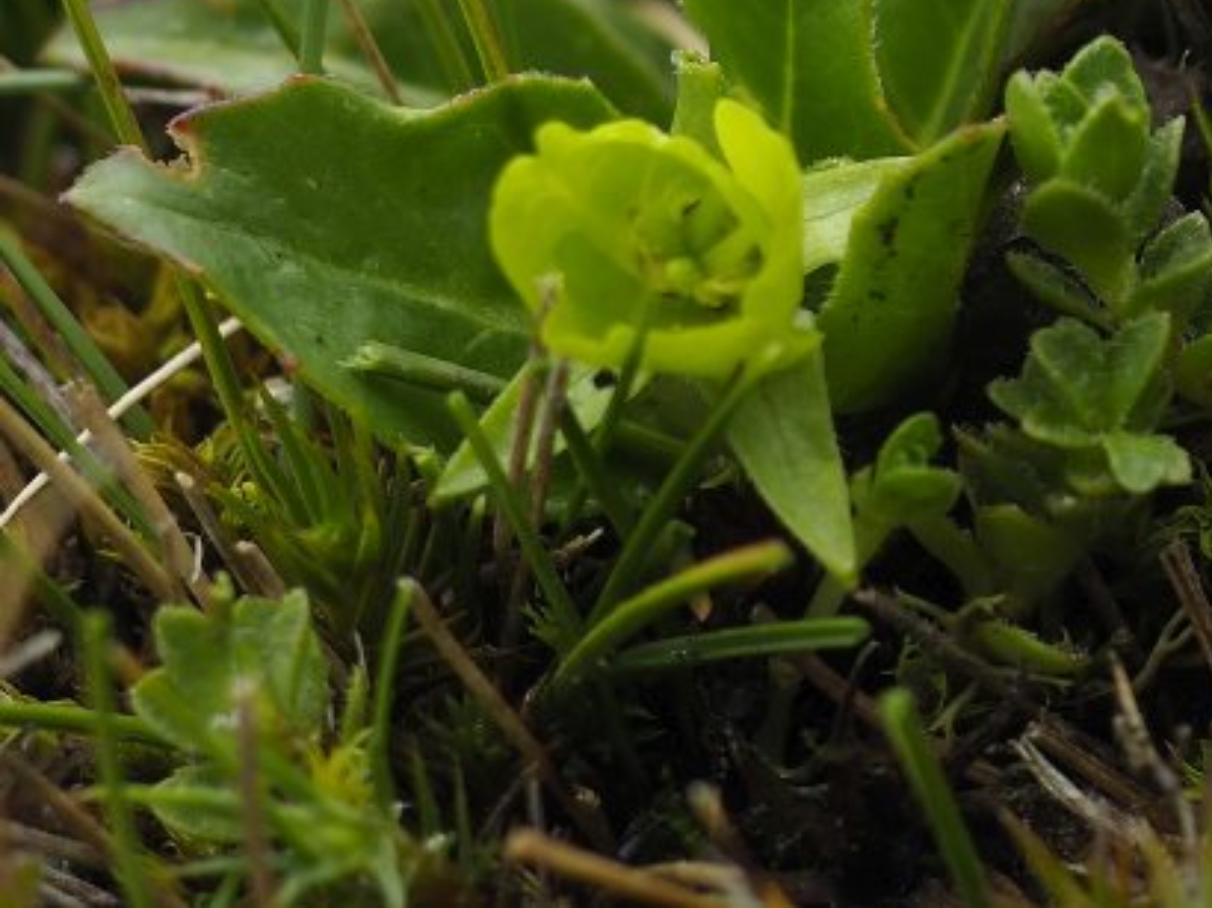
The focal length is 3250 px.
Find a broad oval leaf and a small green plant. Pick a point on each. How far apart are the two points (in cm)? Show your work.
Broad oval leaf: at (353, 235), depth ≈ 16.2 cm
Small green plant: at (264, 755), depth ≈ 14.0 cm
Offset in the image plane ≈ 2.2 cm
Depth offset = 16.2 - 14.0 = 2.2 cm
Total distance = √(offset in the image plane² + depth offset²) = √(2.2² + 2.2²) = 3.1 cm
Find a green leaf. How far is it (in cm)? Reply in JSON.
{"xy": [246, 51], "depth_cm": 19.0}
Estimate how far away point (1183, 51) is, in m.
0.180
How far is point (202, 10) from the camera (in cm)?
19.2
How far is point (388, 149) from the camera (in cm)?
16.2
